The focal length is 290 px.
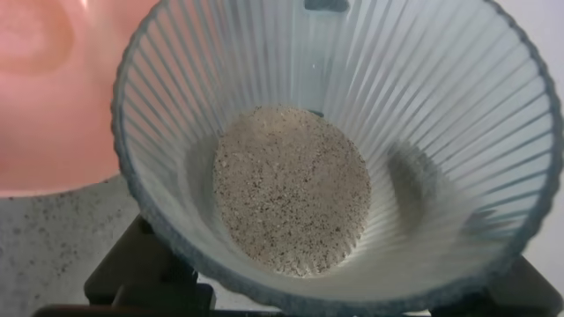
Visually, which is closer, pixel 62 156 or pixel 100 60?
pixel 62 156

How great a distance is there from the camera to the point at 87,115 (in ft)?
0.536

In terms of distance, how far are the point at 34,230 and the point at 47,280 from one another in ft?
0.132

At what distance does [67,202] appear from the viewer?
0.195 meters

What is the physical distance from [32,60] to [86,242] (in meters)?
0.129

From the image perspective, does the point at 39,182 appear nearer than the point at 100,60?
Yes

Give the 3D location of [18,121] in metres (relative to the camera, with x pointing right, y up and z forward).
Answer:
(-0.139, 0.022, 0.150)

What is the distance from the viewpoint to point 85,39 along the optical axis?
173 mm

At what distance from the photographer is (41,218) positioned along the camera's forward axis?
187 mm

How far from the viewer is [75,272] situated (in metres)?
0.211

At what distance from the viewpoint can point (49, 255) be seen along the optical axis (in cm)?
19.6

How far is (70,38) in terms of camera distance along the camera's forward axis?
16.9cm

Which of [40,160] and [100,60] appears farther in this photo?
[100,60]

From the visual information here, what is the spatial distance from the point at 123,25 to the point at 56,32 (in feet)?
0.118

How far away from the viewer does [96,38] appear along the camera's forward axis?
0.575ft

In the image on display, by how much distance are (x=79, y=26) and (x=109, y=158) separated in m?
0.088

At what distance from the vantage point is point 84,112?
164 millimetres

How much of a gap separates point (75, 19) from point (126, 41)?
29 millimetres

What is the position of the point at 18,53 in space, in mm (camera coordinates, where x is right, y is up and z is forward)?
(-143, 59, 155)

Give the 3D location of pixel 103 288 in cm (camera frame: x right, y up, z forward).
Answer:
(-4.1, -2.9, 6.6)
